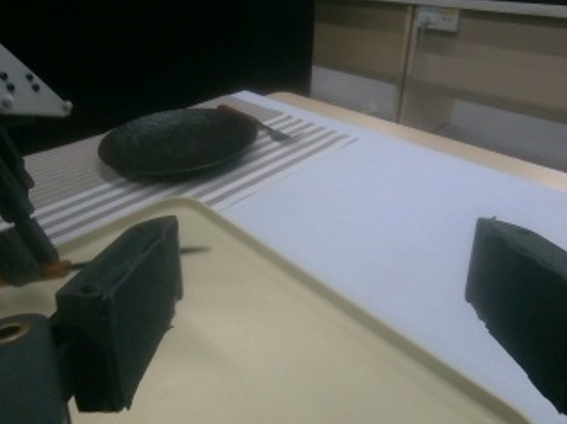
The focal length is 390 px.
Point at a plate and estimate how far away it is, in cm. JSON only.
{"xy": [180, 141], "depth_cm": 54.9}
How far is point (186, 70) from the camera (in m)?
1.011
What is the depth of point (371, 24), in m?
1.437
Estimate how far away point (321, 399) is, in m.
0.236
